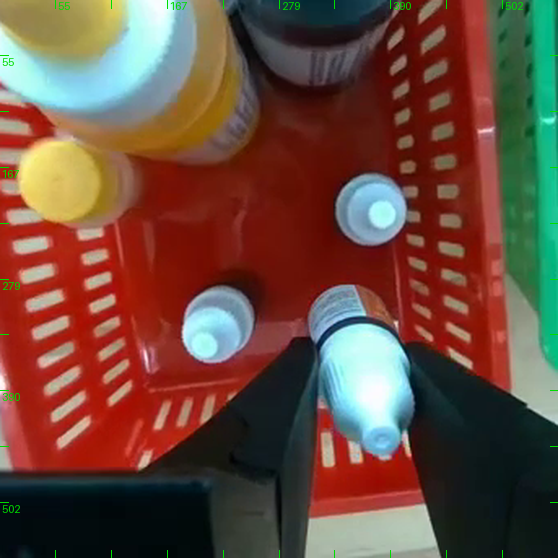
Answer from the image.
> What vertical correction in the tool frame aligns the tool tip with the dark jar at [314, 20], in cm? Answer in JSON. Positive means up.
{"up_cm": 6.5}
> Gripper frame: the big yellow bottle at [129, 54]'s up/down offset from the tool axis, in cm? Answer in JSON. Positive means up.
{"up_cm": 5.8}
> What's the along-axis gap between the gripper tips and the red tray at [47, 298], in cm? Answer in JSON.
{"estimate_cm": 2.3}
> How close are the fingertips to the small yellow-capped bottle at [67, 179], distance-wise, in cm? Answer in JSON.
{"estimate_cm": 6.8}
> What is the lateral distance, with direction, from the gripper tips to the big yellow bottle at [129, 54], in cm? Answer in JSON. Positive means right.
{"right_cm": -3.3}
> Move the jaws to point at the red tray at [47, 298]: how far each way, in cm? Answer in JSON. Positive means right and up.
{"right_cm": -7.5, "up_cm": 0.5}
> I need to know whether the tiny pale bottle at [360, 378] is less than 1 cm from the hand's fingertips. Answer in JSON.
{"estimate": false}
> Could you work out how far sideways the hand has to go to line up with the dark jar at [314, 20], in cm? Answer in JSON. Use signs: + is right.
{"right_cm": -1.0}
